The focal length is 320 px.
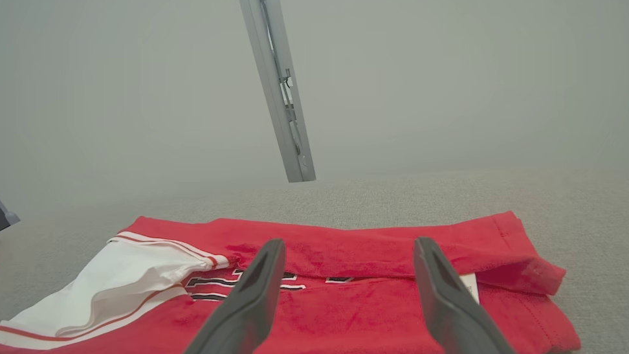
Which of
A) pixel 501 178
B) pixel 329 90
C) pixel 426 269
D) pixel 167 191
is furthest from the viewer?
pixel 167 191

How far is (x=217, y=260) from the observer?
11.03 inches

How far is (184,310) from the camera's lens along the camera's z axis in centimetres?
23.7

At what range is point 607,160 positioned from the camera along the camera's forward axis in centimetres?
62.4

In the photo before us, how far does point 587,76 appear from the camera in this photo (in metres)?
0.582

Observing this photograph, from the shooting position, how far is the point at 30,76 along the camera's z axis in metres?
0.853

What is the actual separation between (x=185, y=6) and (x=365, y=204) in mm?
589

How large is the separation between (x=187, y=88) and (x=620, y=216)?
2.628 feet

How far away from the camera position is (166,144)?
0.852 m

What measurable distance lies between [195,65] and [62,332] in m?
0.621

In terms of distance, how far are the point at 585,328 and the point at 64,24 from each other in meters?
1.029

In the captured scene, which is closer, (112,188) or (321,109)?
(321,109)

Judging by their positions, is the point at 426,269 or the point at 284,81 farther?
the point at 284,81

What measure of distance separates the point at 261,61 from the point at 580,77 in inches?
24.98

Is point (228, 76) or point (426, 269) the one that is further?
point (228, 76)

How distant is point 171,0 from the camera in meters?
0.710

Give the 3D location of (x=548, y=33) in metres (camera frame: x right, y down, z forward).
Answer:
(0.428, -0.264, 0.577)

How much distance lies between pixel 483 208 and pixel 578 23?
48.7cm

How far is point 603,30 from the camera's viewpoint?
0.549 metres

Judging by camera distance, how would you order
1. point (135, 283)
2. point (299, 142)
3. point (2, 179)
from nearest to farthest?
point (135, 283), point (299, 142), point (2, 179)

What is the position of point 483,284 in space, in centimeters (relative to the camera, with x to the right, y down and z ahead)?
(11.9, 7.5, 20.7)

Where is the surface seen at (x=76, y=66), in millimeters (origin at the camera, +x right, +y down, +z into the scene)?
(-547, -252, 813)

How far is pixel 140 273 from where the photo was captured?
246 millimetres
